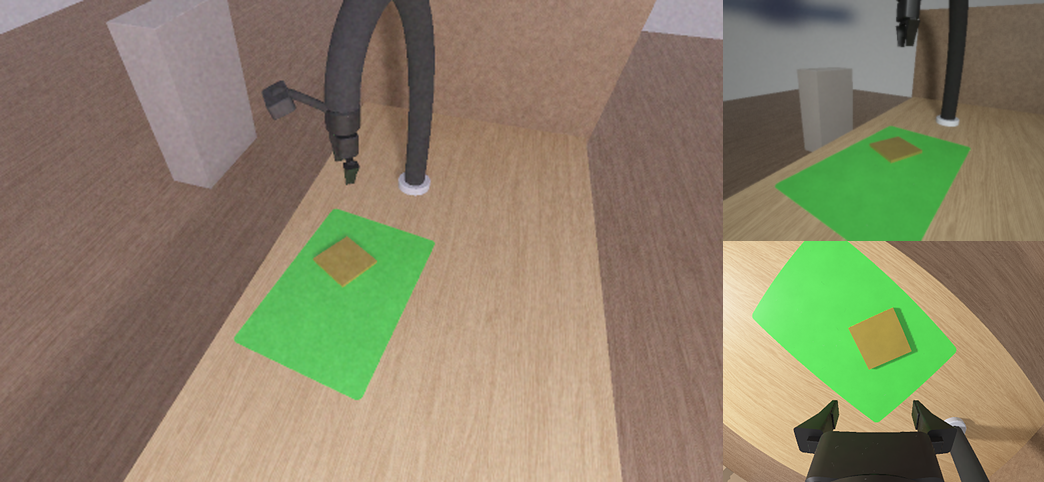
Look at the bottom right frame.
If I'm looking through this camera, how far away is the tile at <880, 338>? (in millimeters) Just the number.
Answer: 413
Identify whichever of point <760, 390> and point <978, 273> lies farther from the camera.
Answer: point <978, 273>
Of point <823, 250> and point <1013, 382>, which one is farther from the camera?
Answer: point <1013, 382>
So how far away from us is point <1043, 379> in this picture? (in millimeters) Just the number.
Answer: 1450
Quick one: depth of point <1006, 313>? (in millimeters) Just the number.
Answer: 1224
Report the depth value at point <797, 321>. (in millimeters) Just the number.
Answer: 398
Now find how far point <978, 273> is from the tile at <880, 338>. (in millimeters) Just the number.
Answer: 1133
